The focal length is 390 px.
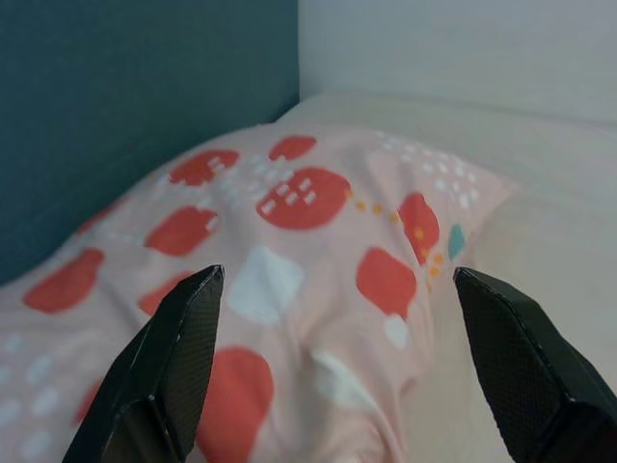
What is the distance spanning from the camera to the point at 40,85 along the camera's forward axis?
340 mm

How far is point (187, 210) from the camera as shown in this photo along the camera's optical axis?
324 millimetres

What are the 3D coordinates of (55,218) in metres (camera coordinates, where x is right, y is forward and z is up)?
(-0.248, 0.384, 0.008)

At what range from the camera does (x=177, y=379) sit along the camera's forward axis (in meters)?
0.075

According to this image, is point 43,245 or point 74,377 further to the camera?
point 43,245

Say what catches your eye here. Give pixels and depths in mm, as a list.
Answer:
- spotted pillow (290,251): 280 mm

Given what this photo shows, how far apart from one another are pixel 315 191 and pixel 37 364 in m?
0.221

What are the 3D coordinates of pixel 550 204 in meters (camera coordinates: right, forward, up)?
(0.310, 0.500, 0.028)

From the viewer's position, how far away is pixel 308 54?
2.666 feet

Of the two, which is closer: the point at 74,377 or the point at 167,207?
the point at 74,377

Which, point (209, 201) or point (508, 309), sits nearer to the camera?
point (508, 309)

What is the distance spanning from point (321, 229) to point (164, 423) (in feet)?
0.765

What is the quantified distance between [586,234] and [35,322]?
1.780ft

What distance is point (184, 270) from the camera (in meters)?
0.270

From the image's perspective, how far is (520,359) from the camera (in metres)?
0.078

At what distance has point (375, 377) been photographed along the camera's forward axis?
0.234 meters

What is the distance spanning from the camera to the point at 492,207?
1.367 feet

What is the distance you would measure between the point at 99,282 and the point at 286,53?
0.611m
